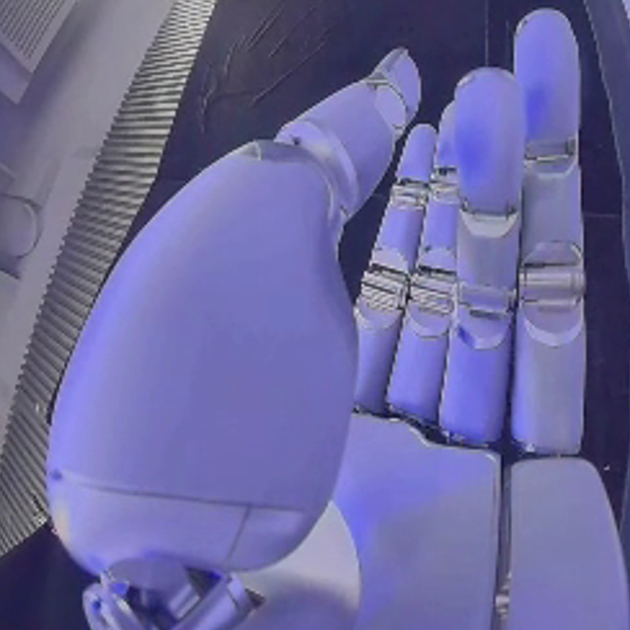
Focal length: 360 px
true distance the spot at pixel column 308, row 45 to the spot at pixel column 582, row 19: 83.3cm
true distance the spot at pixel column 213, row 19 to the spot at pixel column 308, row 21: 55.1cm
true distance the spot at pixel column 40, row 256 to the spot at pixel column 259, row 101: 115.0cm
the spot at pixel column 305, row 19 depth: 100.5cm
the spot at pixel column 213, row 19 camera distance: 125.0cm
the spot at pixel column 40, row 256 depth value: 128.6cm
